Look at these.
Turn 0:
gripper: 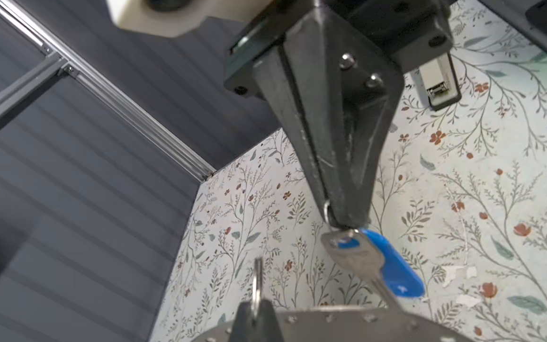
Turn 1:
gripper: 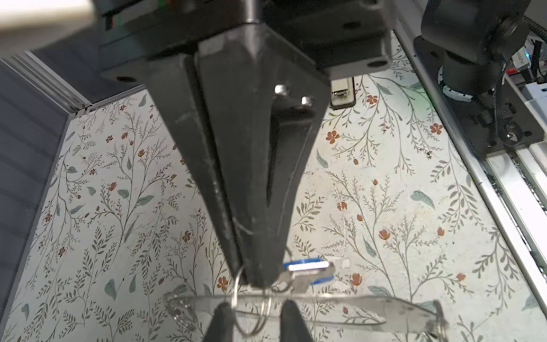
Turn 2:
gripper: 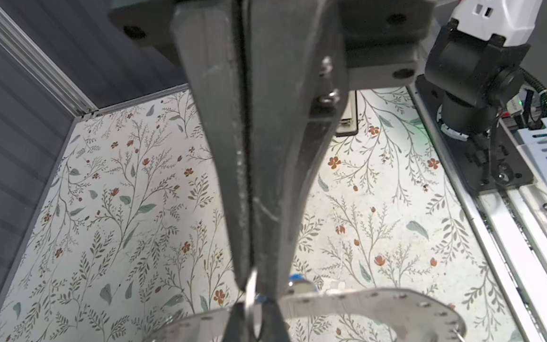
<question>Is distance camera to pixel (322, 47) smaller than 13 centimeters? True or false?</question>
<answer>true</answer>
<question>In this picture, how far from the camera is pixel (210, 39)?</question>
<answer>8.4 centimeters</answer>
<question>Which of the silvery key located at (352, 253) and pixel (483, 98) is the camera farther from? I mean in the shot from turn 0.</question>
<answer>pixel (483, 98)</answer>
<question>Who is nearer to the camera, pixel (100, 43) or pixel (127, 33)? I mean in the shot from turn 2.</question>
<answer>pixel (127, 33)</answer>
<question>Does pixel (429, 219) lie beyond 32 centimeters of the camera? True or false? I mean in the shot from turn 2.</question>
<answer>true</answer>
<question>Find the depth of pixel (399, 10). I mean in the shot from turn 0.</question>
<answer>13.8 centimeters</answer>
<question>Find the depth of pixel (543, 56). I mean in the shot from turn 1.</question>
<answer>40.7 centimeters</answer>
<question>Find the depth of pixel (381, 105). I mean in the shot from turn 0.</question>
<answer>15.3 centimeters</answer>
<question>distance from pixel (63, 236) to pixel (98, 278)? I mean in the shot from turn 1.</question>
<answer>12.8 centimeters</answer>
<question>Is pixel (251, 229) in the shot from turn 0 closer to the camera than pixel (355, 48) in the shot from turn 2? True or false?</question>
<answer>false</answer>
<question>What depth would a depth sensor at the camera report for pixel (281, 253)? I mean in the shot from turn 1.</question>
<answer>12.1 centimeters</answer>
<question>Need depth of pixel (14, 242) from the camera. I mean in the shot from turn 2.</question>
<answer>59.1 centimeters</answer>
